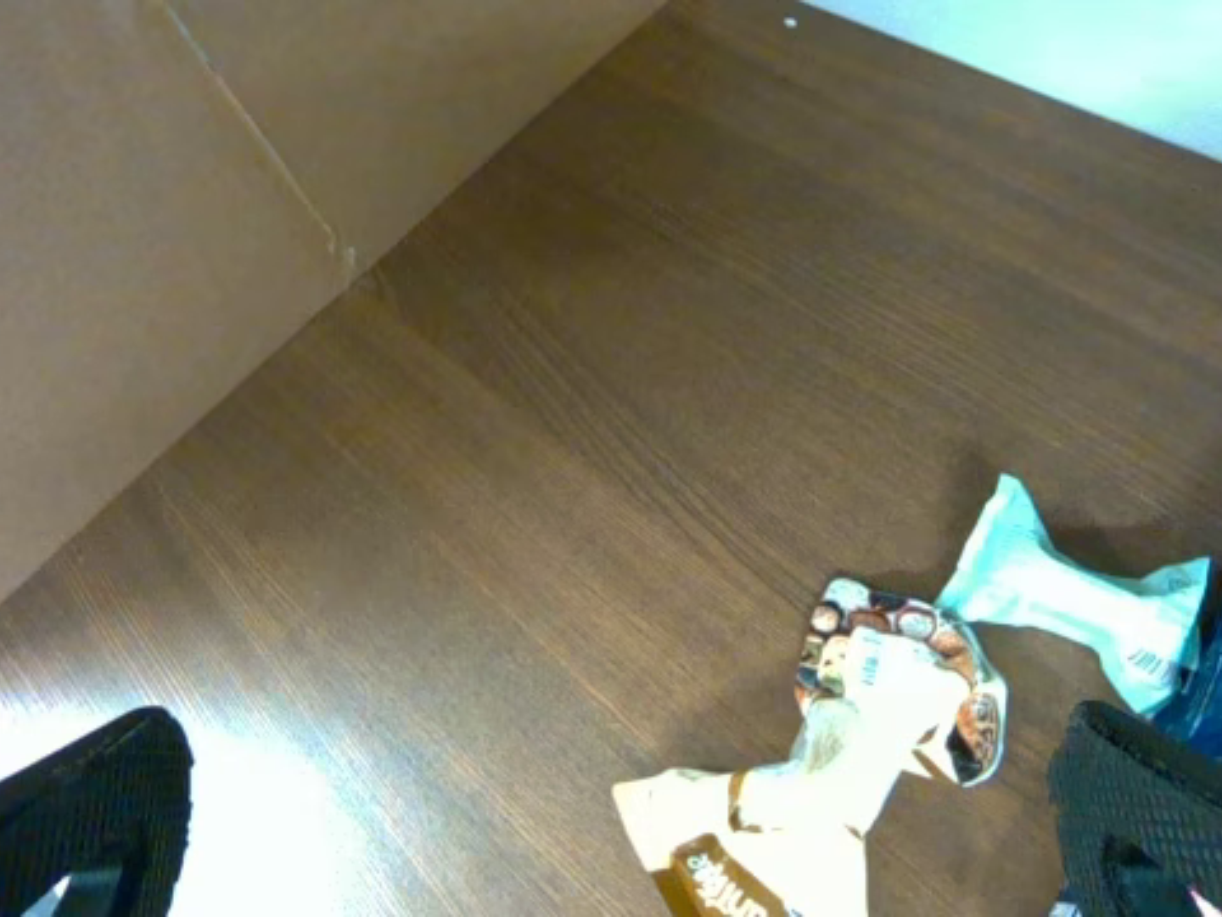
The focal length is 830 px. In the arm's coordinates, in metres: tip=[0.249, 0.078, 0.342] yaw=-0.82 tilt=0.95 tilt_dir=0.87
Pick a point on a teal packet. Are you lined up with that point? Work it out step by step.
Teal packet: at (1022, 587)
Spot straight below the gripper: (762, 857)
Error right in the image ≈ 0.134 m
Error up in the image ≈ 0.120 m
Image right, in the arm's axes = (cos(yaw), sin(yaw)) = (cos(-0.82), sin(-0.82)) = (0.682, -0.731)
Image up, in the arm's axes = (-sin(yaw), cos(yaw)) = (0.731, 0.682)
Move = error right * image right + error up * image up = 0.134 * (0.682, -0.731) + 0.120 * (0.731, 0.682) = (0.179, -0.016) m
Goal = tip + move = (0.249, 0.078) + (0.179, -0.016) = (0.428, 0.062) m
Distance to move = sqrt(0.179^2 + (-0.016)^2) = 0.180 m
Lined up (within 0.02 m)? 0.180 >= 0.02, so no
